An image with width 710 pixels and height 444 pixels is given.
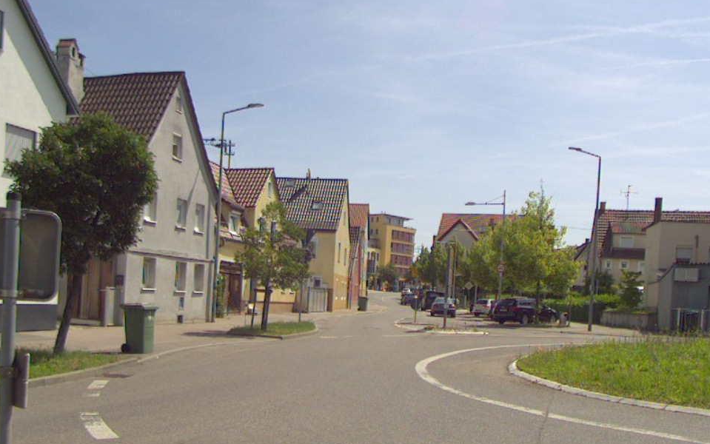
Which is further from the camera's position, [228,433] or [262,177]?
[262,177]

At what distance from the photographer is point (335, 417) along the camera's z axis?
27.3 feet

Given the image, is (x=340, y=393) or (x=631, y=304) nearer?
(x=340, y=393)

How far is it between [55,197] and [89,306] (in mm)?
12526

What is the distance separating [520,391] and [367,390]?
2420 millimetres

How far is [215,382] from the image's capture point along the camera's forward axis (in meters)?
11.1

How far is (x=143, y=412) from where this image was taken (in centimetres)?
825

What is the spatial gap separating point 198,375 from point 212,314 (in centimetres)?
1917

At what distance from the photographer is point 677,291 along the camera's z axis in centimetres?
3389

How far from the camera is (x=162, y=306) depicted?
25659 millimetres

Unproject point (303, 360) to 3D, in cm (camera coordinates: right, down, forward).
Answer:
(-108, 276, 1496)

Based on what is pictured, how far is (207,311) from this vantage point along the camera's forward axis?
28.7 meters

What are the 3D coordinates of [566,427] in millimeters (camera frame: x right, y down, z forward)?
(2422, 2266, 8356)

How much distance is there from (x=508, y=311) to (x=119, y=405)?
3549 cm

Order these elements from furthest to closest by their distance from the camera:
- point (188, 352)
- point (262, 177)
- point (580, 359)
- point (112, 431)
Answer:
point (262, 177) > point (188, 352) > point (580, 359) > point (112, 431)

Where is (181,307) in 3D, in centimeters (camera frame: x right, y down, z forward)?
(-656, 309, 2692)

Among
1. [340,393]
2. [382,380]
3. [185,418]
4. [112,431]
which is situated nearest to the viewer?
[112,431]

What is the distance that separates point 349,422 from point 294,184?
46.2 meters

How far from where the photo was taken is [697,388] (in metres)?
10.9

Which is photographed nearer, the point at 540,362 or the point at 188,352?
the point at 540,362

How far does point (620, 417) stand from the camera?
9.03 metres

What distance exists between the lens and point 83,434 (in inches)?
271

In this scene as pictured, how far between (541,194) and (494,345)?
23754 mm
